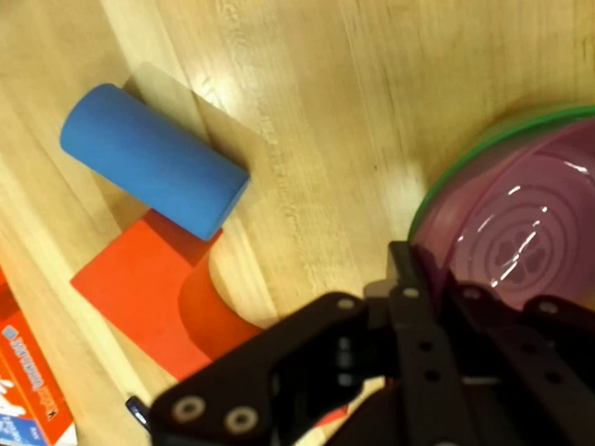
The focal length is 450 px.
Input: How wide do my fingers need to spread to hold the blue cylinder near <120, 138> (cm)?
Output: ~3.8 cm.
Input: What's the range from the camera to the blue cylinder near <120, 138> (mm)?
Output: ~202 mm.
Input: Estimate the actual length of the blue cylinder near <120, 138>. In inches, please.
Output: ~3.2 in.
